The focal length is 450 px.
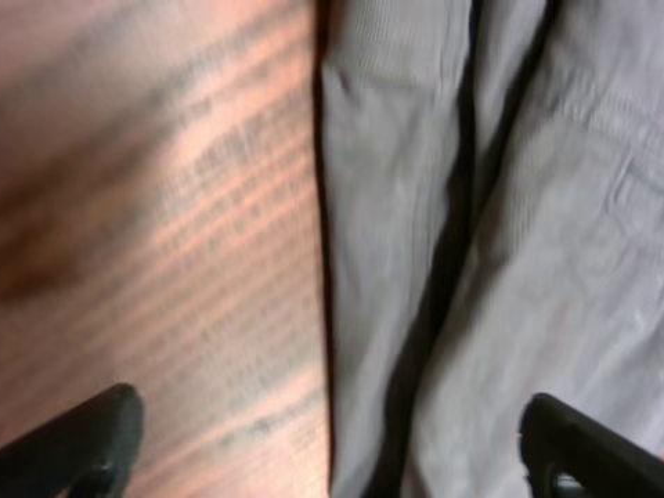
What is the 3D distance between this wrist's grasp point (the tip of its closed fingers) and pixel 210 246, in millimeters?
62

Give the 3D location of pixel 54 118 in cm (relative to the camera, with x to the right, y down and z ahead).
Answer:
(-6.7, -3.2, 10.9)

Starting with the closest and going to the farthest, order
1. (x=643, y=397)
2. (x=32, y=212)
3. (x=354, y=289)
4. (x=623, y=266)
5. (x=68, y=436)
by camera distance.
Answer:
(x=68, y=436) → (x=32, y=212) → (x=354, y=289) → (x=623, y=266) → (x=643, y=397)

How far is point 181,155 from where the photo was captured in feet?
0.403

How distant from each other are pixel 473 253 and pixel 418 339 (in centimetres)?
4.0

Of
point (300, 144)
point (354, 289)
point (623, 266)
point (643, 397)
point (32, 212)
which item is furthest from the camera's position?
point (643, 397)

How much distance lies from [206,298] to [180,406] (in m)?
0.036

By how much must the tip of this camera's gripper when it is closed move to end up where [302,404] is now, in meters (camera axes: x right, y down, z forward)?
(-0.010, 0.021, 0.065)

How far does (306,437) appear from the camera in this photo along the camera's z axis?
6.45 inches

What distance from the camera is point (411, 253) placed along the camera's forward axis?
164 millimetres

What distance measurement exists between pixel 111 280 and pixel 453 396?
13.7 centimetres

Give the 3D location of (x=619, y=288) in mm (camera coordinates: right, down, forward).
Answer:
(145, 20, 223)

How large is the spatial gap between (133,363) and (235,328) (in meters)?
0.031

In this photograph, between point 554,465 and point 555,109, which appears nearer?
point 554,465

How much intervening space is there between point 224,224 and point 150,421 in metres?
0.065

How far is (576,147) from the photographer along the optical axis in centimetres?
18.6

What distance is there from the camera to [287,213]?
140 mm

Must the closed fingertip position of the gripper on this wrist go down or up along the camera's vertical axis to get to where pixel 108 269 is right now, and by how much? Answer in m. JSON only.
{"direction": "up", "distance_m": 0.029}

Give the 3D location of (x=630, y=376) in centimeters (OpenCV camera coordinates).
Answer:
(16.8, 7.2, 24.9)

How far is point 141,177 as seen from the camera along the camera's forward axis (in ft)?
0.394

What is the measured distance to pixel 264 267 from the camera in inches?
5.56

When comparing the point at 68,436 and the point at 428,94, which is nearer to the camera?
the point at 68,436

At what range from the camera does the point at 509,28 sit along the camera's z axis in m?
0.159

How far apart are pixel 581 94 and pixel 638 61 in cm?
3.8

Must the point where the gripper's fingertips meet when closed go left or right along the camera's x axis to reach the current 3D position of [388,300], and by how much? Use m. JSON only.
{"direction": "right", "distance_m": 0.021}

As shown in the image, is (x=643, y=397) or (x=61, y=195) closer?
(x=61, y=195)

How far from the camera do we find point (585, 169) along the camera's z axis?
192mm
